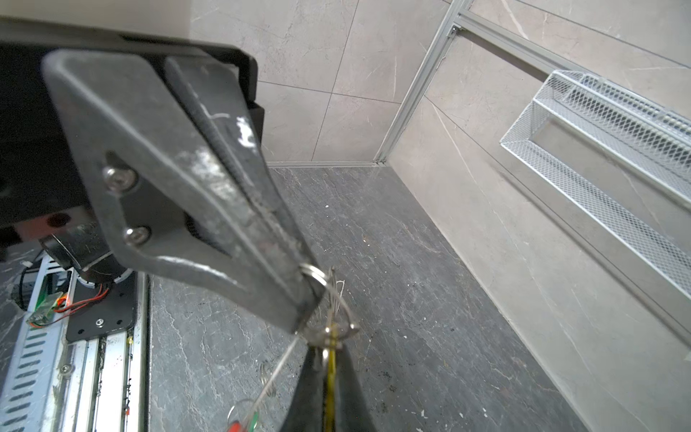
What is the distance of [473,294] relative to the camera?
0.60 m

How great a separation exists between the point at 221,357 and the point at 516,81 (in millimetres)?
789

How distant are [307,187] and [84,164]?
23.70 inches

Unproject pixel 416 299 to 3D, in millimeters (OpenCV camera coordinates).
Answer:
(191, 174, 538)

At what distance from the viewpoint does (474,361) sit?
48.7 cm

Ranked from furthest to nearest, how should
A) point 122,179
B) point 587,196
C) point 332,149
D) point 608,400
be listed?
point 332,149
point 608,400
point 587,196
point 122,179

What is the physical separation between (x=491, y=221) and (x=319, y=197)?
450 millimetres

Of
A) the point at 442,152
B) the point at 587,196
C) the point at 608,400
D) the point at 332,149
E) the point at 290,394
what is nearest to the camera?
the point at 290,394

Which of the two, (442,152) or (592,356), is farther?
(442,152)

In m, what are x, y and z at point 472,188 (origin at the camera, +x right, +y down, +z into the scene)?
(0.387, -0.071, 0.660)

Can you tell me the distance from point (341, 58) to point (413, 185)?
434 mm

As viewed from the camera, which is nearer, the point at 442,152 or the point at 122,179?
the point at 122,179

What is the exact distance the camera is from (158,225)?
83 millimetres

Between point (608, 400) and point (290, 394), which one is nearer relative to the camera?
point (290, 394)

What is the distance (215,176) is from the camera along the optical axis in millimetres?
61

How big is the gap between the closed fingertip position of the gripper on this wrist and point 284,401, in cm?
33.3

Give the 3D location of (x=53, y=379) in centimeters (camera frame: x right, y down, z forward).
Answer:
(-33.4, 18.5, 29.2)

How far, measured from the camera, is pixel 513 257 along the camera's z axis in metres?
0.58

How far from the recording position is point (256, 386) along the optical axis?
1.160 ft

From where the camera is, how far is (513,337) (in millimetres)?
555

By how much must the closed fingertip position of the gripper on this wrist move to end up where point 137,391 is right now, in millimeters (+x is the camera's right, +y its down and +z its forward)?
(-246, 161, 217)

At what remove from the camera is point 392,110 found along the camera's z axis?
81.2cm

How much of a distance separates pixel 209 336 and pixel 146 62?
0.40m

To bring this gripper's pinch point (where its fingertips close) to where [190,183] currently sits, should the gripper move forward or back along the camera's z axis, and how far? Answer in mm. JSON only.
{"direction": "back", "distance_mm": 36}

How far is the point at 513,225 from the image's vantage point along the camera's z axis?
580mm

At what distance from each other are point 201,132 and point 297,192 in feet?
1.88

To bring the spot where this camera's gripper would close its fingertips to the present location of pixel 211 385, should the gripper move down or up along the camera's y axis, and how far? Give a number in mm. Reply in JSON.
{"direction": "down", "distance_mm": 170}
